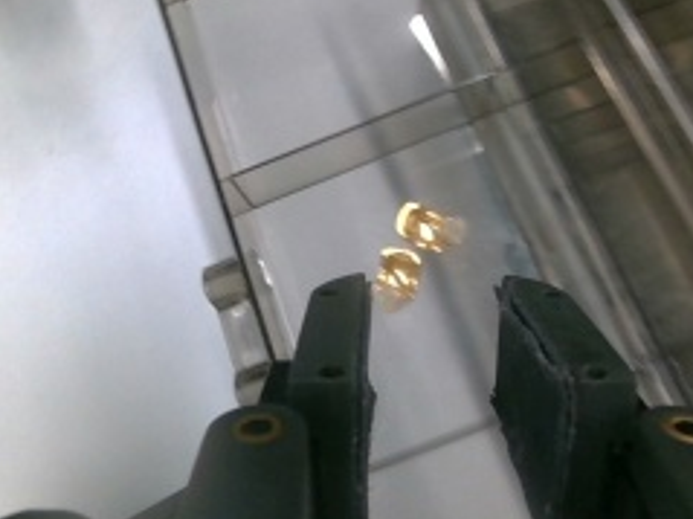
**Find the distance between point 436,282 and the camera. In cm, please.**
approx. 21.8 cm

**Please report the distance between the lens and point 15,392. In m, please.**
approx. 0.224 m

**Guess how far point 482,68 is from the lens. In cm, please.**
approx. 24.4 cm

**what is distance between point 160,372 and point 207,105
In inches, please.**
approx. 4.2 in

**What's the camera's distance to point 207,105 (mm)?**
approx. 256 mm

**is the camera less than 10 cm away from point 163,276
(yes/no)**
no

